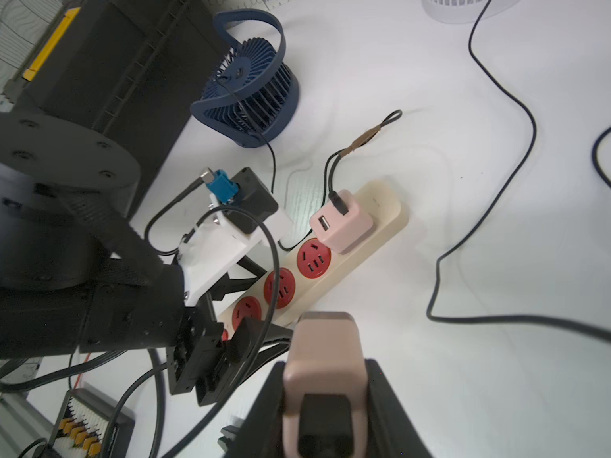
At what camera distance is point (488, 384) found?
19.1cm

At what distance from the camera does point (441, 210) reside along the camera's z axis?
0.808 feet

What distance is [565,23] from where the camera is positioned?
24.4 centimetres

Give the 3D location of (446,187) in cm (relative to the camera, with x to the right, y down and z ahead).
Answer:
(13.8, -3.8, 25.0)

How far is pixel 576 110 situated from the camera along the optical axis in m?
0.216

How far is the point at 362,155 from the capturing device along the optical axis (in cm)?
31.0

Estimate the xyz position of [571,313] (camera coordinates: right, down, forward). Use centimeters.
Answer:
(19.2, 5.6, 18.0)

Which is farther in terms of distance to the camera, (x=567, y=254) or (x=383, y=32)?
(x=383, y=32)

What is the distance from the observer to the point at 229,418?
28.7 cm

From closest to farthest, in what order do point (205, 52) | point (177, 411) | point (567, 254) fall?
1. point (567, 254)
2. point (177, 411)
3. point (205, 52)

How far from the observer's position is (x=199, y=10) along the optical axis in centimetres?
46.1

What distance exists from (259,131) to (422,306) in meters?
0.265

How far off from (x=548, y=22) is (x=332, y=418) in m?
0.387

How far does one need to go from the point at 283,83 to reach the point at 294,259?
231 millimetres

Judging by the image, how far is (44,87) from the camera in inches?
14.62

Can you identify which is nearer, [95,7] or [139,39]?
[95,7]

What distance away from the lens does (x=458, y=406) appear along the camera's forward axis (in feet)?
0.644

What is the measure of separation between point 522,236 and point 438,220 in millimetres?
65

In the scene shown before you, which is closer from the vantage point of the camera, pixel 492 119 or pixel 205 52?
pixel 492 119

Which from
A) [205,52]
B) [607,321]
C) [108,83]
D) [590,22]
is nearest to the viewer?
[607,321]

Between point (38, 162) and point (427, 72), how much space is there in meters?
0.349

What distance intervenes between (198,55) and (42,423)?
0.611 m

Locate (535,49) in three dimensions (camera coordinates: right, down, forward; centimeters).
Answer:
(23.1, -16.8, 25.0)
